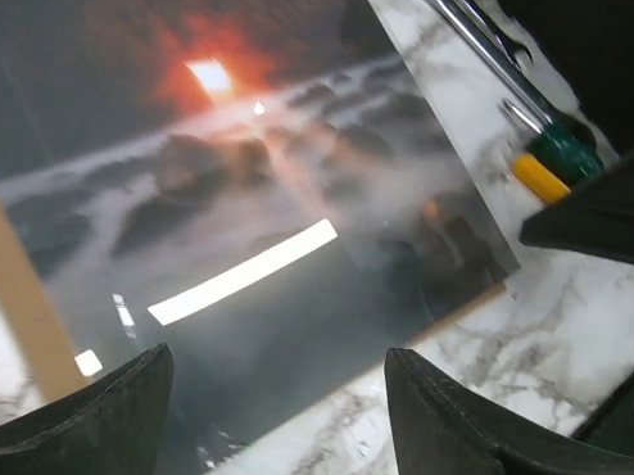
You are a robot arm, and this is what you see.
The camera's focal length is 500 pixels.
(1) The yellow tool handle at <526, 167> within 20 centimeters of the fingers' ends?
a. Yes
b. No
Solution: b.
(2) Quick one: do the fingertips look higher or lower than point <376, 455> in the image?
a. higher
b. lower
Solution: a.
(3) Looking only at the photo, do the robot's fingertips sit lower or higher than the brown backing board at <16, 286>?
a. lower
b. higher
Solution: a.
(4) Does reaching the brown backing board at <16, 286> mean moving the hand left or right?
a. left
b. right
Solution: a.
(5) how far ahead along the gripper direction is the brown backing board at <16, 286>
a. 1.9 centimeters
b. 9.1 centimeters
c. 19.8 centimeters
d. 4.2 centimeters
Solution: b.
